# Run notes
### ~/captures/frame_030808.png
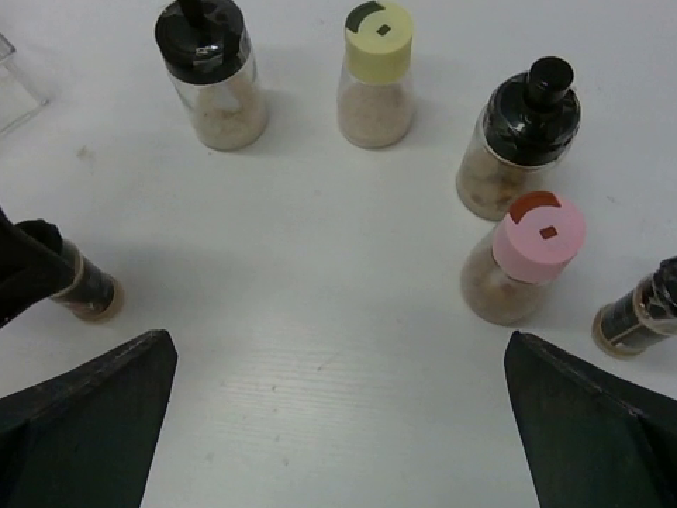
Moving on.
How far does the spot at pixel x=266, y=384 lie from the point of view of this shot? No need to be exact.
Close to 392 millimetres.

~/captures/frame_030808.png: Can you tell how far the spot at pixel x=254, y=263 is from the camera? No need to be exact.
Its depth is about 425 millimetres.

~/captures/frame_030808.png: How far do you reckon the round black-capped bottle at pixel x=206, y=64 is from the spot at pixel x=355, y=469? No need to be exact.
Straight line: 288 millimetres.

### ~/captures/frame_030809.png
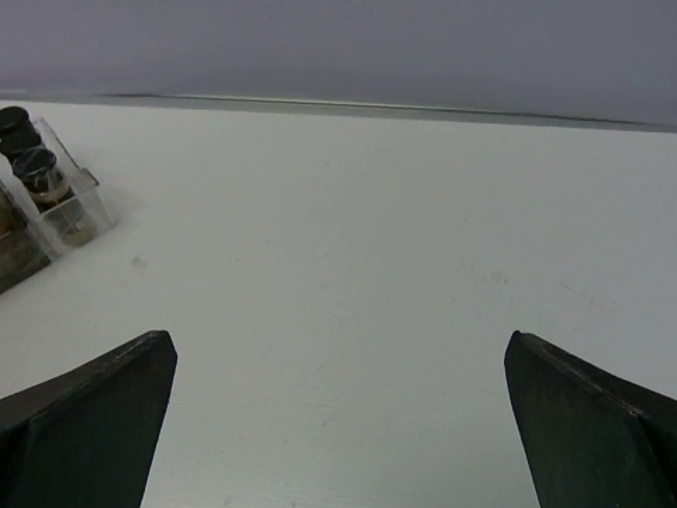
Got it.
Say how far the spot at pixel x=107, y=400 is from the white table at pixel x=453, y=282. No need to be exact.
Roughly 463 millimetres.

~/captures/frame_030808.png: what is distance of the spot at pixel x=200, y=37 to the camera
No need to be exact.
Roughly 367 millimetres.

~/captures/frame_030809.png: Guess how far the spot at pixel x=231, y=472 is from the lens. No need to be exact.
Roughly 441 millimetres from the viewpoint.

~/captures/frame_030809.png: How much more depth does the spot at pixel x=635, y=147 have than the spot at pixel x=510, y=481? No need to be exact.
The spot at pixel x=635, y=147 is 221 millimetres farther back.

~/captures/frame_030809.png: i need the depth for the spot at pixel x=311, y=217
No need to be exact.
About 608 millimetres from the camera.

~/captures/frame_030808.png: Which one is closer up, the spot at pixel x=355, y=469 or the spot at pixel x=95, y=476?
The closer one is the spot at pixel x=95, y=476.

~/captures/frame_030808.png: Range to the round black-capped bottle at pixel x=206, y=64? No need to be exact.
The depth is 369 millimetres.

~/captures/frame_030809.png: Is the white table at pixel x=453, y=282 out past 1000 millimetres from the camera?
No

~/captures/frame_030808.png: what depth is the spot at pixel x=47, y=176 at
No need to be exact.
I'd say 459 millimetres.

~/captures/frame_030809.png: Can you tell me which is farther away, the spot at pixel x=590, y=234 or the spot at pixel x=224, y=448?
The spot at pixel x=590, y=234, it's more distant.

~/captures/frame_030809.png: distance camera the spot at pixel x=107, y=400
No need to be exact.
107 millimetres from the camera.

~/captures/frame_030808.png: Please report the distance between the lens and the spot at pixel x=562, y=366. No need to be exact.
It's 111 millimetres away.

